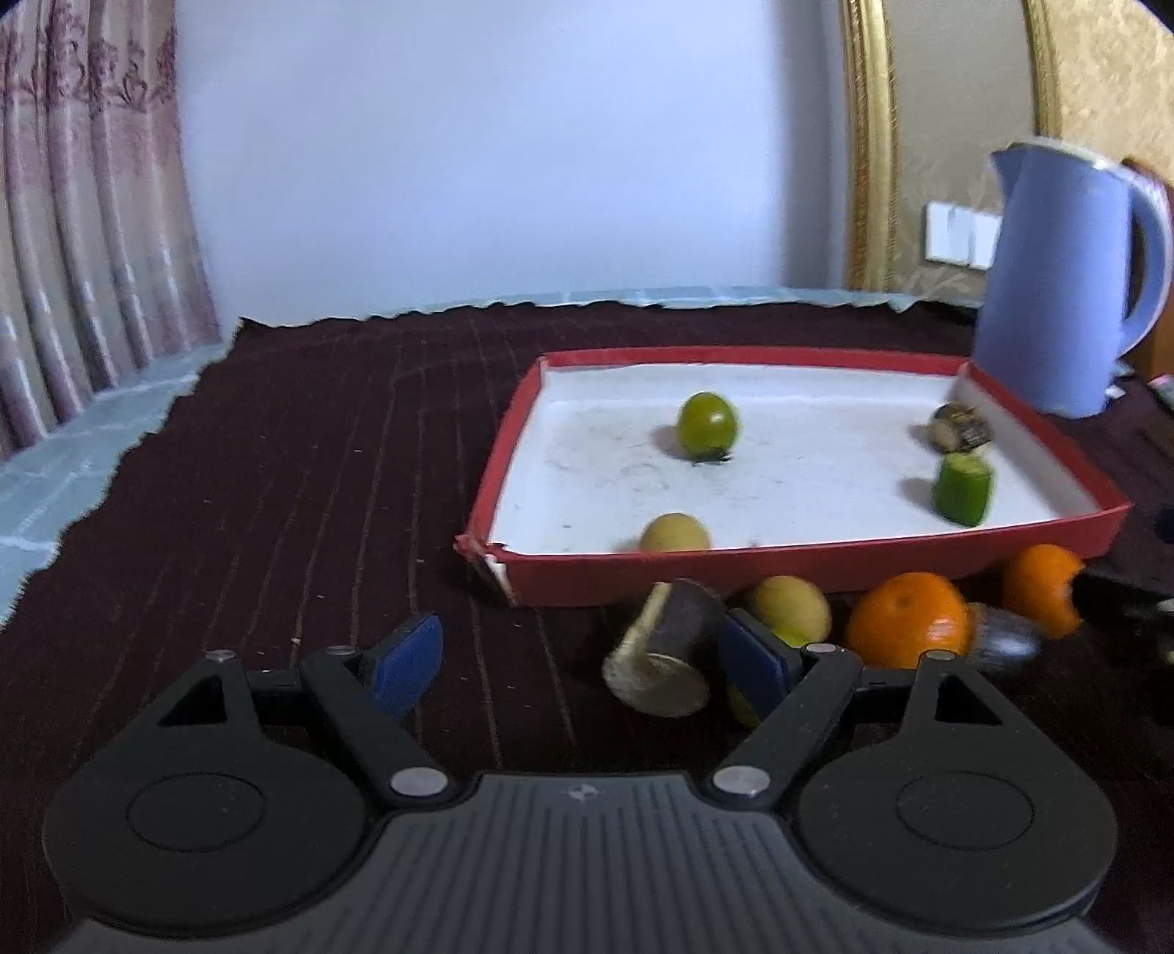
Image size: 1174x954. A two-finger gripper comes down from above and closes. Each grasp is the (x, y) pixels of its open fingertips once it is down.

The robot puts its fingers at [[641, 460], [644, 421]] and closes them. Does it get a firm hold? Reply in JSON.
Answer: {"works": false, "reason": "misses"}

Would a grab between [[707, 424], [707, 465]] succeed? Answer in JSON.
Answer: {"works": true}

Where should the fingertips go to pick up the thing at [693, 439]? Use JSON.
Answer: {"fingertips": [[651, 426], [769, 458]]}

